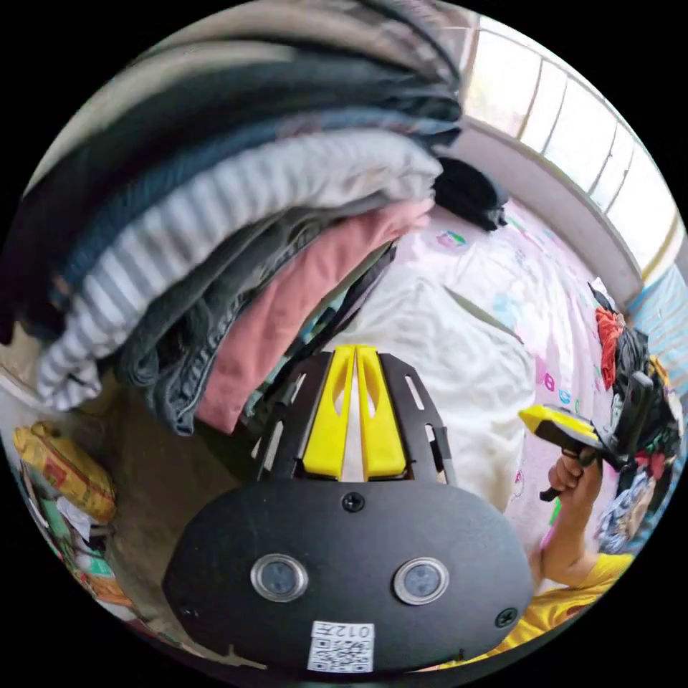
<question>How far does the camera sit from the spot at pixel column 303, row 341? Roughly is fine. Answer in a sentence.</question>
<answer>The depth is 27 centimeters.</answer>
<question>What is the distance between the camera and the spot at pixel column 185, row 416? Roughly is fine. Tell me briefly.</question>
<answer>Roughly 13 centimeters from the viewpoint.</answer>
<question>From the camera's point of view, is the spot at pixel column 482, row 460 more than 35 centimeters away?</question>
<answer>No.</answer>
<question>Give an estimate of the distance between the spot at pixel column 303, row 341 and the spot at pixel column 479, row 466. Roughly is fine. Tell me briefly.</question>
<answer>Looks like 31 centimeters.</answer>
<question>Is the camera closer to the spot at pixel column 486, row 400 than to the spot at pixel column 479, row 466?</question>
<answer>No.</answer>
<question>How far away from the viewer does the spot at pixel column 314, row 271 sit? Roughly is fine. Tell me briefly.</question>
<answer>Approximately 19 centimeters.</answer>
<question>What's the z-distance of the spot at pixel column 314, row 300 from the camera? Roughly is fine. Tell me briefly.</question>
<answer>Looks like 20 centimeters.</answer>
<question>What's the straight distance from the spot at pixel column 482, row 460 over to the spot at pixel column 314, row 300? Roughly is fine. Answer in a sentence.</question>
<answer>My estimate is 32 centimeters.</answer>
